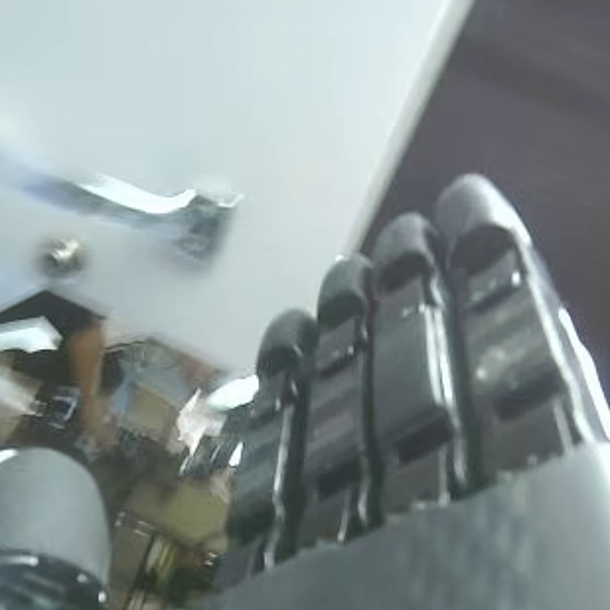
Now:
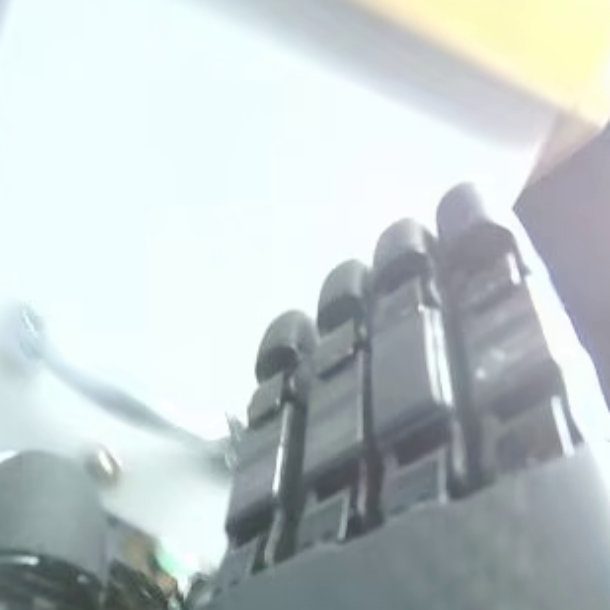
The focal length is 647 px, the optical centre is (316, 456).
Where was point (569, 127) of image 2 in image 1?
out of view
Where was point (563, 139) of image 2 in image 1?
out of view
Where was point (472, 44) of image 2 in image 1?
out of view
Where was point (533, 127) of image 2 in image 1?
out of view
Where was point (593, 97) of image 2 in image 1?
out of view
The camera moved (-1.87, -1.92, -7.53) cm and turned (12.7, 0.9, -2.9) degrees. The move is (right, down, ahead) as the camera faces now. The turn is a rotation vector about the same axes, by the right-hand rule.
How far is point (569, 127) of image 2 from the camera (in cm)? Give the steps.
In image 1: out of view, so can't triangulate
Estimated depth ≈ 25.1 cm
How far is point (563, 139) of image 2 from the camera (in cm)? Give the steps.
In image 1: out of view, so can't triangulate
Estimated depth ≈ 25.8 cm
